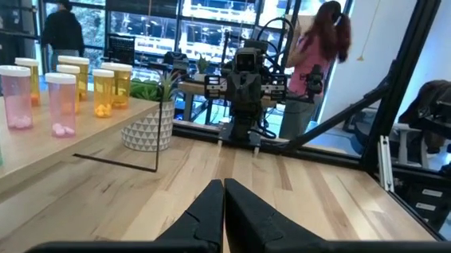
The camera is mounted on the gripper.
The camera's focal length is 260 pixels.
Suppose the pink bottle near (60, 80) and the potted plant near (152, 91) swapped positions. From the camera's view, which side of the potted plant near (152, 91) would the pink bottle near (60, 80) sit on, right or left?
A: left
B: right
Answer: B: right
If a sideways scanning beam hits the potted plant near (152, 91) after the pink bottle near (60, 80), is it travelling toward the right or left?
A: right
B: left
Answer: A: right
